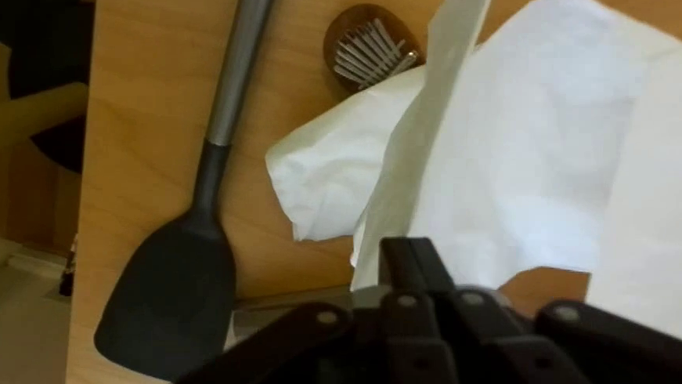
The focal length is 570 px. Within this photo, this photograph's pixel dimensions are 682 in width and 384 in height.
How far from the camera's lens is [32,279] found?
4.070ft

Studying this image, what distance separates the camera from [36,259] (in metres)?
1.284

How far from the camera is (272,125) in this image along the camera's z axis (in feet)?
1.282

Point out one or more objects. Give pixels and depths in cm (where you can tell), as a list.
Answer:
- loose sheet (335,162): 36.4 cm
- tissue paper (531,147)
- spatula (171,297): 40.5 cm

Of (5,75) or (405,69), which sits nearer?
(405,69)

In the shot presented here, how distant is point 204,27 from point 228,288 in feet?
0.602

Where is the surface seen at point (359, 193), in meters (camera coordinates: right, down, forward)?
(0.012, 0.001, 0.378)

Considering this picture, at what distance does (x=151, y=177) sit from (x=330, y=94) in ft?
0.470

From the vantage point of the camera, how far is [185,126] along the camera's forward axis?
1.292 ft

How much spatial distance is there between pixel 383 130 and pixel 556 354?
260mm

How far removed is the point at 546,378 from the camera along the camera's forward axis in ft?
0.312

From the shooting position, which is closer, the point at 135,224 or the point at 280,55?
the point at 280,55

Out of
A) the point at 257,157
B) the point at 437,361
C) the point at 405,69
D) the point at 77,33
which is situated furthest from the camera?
the point at 77,33

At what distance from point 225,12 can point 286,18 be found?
0.129 ft

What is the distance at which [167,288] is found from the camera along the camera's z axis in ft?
1.330

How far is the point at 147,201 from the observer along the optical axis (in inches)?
16.31

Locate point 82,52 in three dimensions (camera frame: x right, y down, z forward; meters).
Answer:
(-0.513, -0.277, 1.117)

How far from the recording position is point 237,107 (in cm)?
36.2
